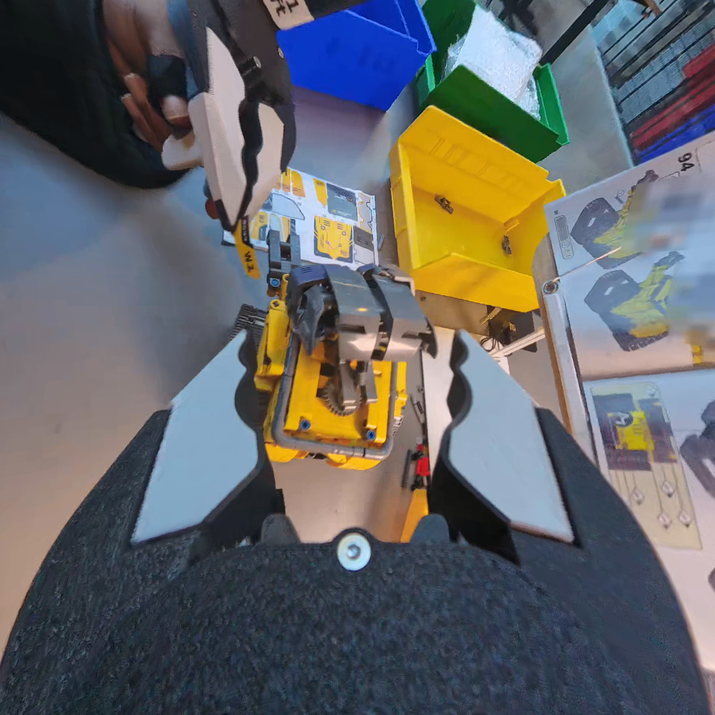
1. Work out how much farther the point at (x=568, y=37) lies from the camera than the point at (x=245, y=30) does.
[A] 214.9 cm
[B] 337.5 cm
[A] 214.9 cm
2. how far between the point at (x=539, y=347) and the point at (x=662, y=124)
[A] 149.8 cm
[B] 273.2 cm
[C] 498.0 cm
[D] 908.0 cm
[C] 498.0 cm
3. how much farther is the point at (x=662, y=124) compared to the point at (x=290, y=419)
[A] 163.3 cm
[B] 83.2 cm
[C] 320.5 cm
[C] 320.5 cm
